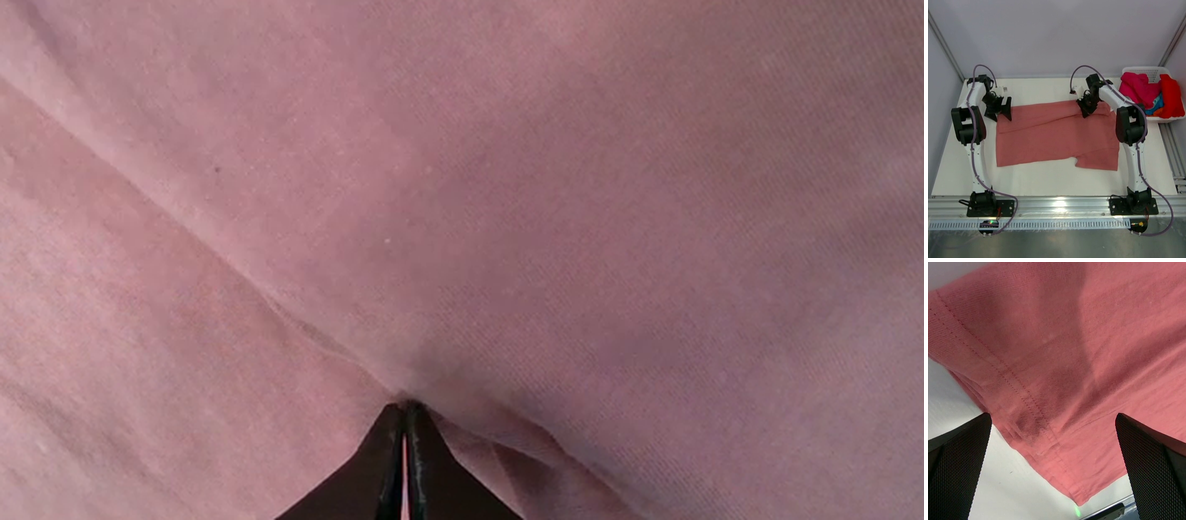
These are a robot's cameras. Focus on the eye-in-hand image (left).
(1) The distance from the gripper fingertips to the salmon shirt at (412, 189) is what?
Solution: 53 mm.
